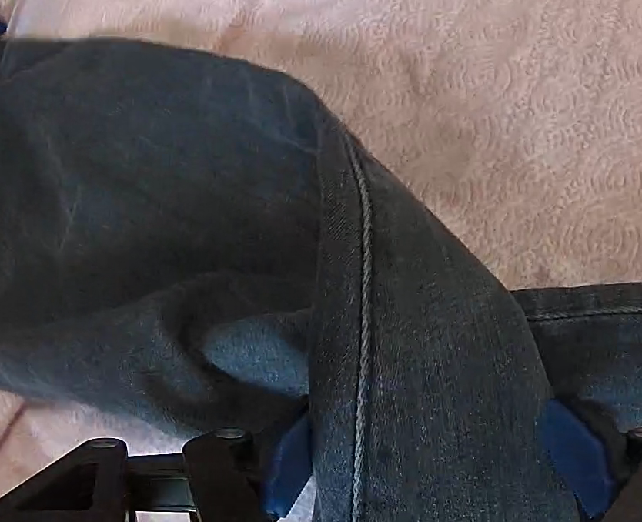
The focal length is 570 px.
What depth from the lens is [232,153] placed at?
0.762ft

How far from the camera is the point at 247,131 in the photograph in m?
0.232

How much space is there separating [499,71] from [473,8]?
0.044m

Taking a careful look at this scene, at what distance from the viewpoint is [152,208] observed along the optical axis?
0.235m

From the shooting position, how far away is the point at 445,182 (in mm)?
219

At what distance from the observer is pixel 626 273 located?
18.3 centimetres

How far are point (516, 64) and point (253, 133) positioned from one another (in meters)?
0.119

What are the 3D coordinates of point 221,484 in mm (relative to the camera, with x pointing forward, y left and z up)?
(80, 16, -32)

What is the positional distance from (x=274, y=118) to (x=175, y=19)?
0.126 meters

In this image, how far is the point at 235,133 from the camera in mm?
234

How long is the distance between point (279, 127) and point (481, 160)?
0.270 feet

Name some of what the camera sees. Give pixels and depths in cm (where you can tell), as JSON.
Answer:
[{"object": "jeans", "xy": [125, 198]}, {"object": "pink bed cover", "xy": [586, 42], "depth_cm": 23.1}]

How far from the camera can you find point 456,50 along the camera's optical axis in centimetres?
24.6

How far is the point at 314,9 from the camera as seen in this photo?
27.8 centimetres

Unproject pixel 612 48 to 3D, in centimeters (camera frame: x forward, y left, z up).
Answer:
(22.6, -12.9, 9.9)
